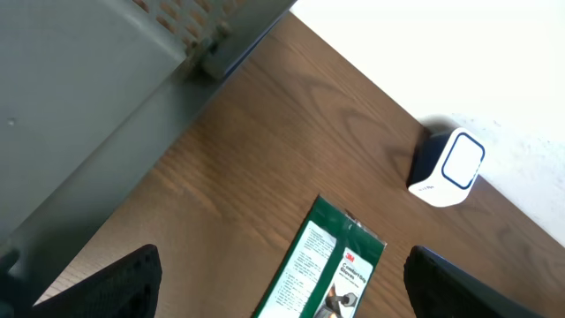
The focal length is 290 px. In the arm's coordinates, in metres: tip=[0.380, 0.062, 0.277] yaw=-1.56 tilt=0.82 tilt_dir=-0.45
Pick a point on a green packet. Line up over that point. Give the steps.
Green packet: at (324, 273)
Going straight down, the gripper lands at: (178, 241)
Error right in the image ≈ 0.197 m
Error up in the image ≈ -0.043 m
Image right, in the arm's axes = (cos(yaw), sin(yaw)) = (cos(-1.56), sin(-1.56)) = (0.011, -1.000)
Image up, in the arm's axes = (-sin(yaw), cos(yaw)) = (1.000, 0.011)
Move = error right × image right + error up × image up = 0.197 × (0.011, -1.000) + (-0.043) × (1.000, 0.011) = (-0.041, -0.197) m
New position = tip + move = (0.380, 0.062) + (-0.041, -0.197) = (0.339, -0.135) m
Length of the move = √((-0.041)² + (-0.197)²) = 0.201 m
Lined up to begin with (within 0.02 m)? 0.201 ≥ 0.02, so no
